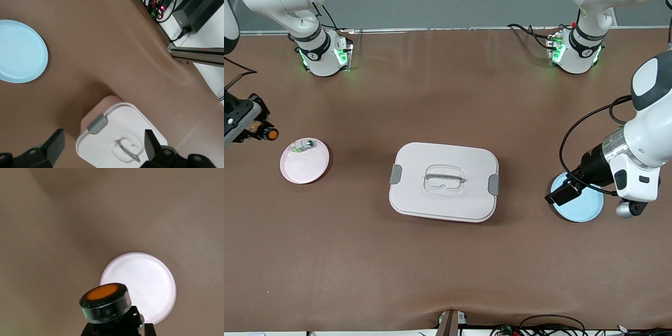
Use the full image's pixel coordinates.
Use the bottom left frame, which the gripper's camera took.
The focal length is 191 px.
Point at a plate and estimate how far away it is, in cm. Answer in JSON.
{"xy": [158, 279], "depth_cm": 47.0}
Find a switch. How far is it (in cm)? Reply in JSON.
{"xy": [106, 301], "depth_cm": 12.4}
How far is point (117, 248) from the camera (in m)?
0.476
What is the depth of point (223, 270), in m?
0.456
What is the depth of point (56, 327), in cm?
52.0
